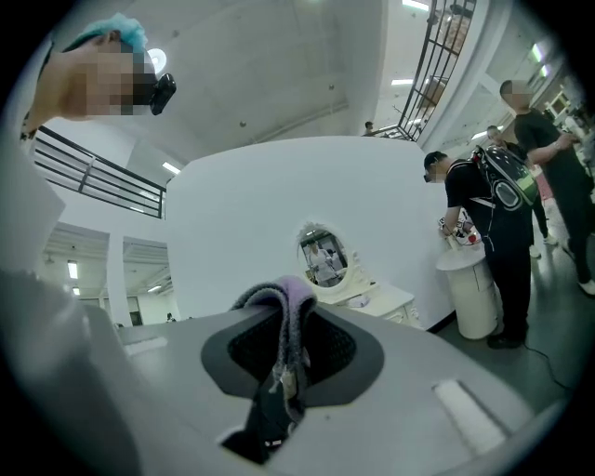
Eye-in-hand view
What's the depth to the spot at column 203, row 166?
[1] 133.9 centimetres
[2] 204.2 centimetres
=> 2
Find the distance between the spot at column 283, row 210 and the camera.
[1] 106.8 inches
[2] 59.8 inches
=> 2
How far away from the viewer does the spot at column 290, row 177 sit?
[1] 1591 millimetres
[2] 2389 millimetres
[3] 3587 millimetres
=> 1
